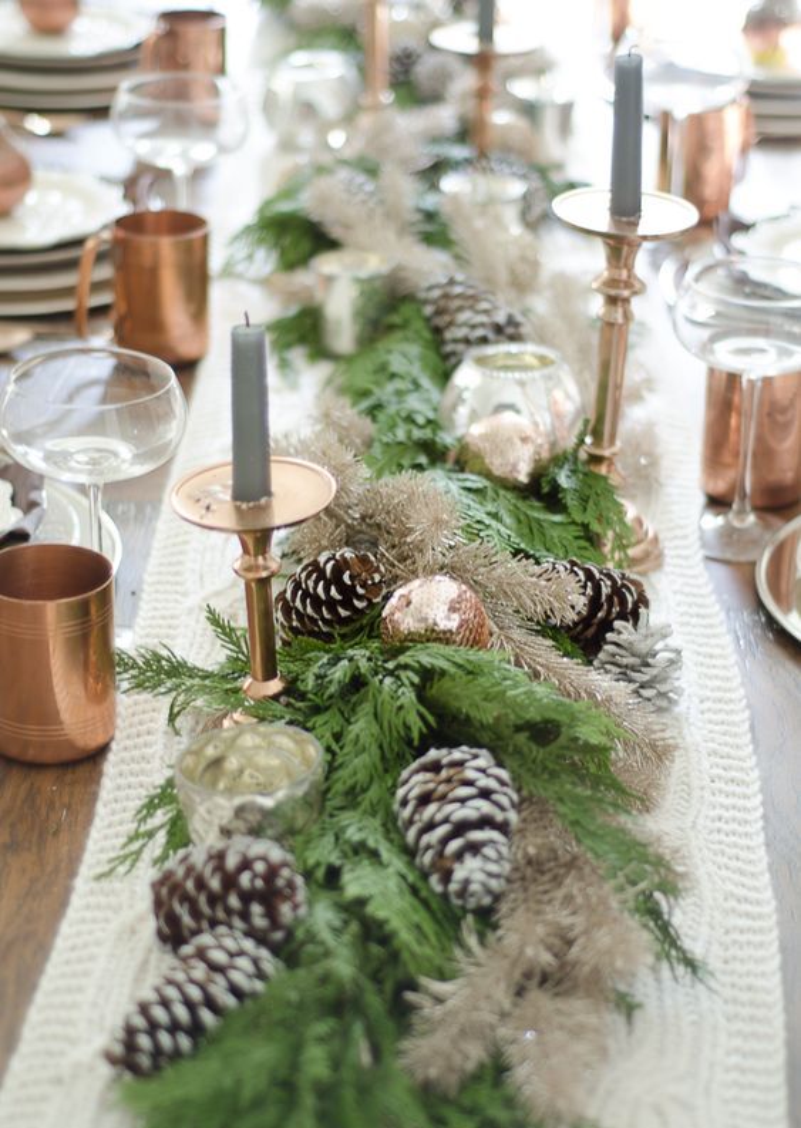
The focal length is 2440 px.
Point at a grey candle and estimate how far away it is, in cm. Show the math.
Position in the image: (249, 414)
Opposite edges: (248, 325), (252, 499)
Size in pixels = sqrt((252 - 248)**2 + (499 - 325)**2) = 174 px
Physical size ~ 8.4 cm
Distance = focal length * physical size / size in pixels = 2440 * 8.4 / 174 = 117.8 cm
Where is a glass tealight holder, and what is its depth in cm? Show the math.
Position in the image: (251, 781)
Opposite edges: (178, 793), (322, 770)
Size in pixels = sqrt((322 - 178)**2 + (793 - 770)**2) = 146 px
Physical size ~ 7.0 cm
Distance = focal length * physical size / size in pixels = 2440 * 7.0 / 146 = 117.0 cm
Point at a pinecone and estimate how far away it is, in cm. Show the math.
Position in the image: (191, 1000)
Opposite edges: (117, 1067), (255, 940)
Size in pixels = sqrt((255 - 117)**2 + (1067 - 940)**2) = 188 px
Physical size ~ 8.2 cm
Distance = focal length * physical size / size in pixels = 2440 * 8.2 / 188 = 106.4 cm
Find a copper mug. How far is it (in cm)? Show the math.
Position in the image: (154, 283)
Opposite edges: (141, 212), (168, 363)
Size in pixels = sqrt((168 - 141)**2 + (363 - 212)**2) = 153 px
Physical size ~ 11.3 cm
Distance = focal length * physical size / size in pixels = 2440 * 11.3 / 153 = 180.2 cm
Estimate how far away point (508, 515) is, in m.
1.468
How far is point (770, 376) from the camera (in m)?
1.544
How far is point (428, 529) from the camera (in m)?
1.356
